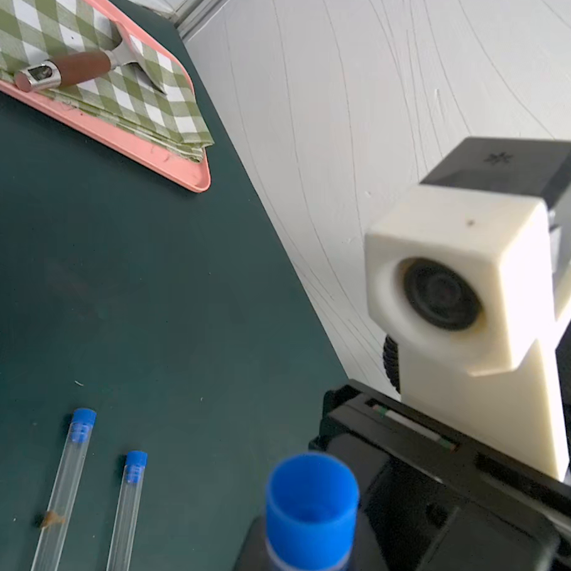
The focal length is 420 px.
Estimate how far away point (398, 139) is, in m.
0.64
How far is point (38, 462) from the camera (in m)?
0.28
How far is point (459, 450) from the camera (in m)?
0.12
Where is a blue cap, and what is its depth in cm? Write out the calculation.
Location: (323, 539)
Opposite edges: (266, 512), (356, 512)
Apparent size = 356 − 266 = 90 px
True size ≈ 1.4 cm
Distance from the camera = focal length × true size ÷ apparent size = 420 × 1.4 ÷ 90 = 6.5 cm
